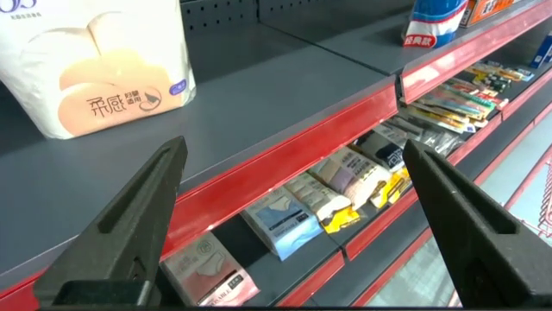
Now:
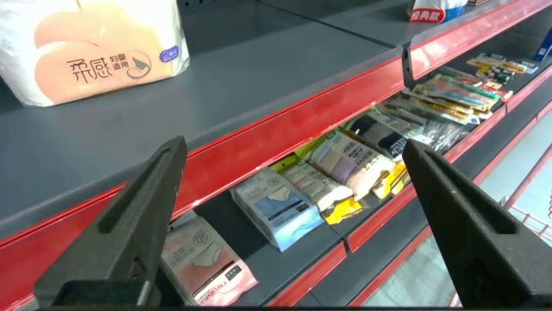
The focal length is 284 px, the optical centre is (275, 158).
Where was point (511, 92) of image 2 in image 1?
[507, 99]
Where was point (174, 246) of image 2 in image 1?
[179, 256]
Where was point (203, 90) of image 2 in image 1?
[209, 121]
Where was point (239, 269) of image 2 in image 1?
[241, 278]
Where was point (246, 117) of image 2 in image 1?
[249, 151]
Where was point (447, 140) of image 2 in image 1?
[443, 149]
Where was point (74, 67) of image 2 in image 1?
[93, 105]
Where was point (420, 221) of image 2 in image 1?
[418, 226]
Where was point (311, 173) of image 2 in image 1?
[311, 183]
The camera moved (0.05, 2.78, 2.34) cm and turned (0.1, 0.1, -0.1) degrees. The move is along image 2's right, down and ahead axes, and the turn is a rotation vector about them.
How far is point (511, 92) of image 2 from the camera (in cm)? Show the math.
In image 1: (507, 99)
Lens distortion: small
With the camera's turn undone = (507, 99) rotated by (-0.1, -0.1, 0.1) degrees = (506, 100)
Parallax in y = 100 − 92 = 8 px, too small to triangulate
Depth by eye ≈ 104.2 cm
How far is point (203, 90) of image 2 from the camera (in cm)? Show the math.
In image 1: (209, 121)
Lens distortion: small
With the camera's turn undone = (209, 121) rotated by (-0.1, -0.1, 0.1) degrees = (209, 121)
Parallax in y = 121 − 90 = 31 px
Pixels from centre = 121 − 158 = -37 px
Depth = (focal length × move down − pixels from centre × move ahead) ÷ parallax = (284 × 2.78 − (-37) × 2.34) ÷ 31 = (789.52 − (-86.58)) ÷ 31 = 876.1 ÷ 31 = 28.3 cm
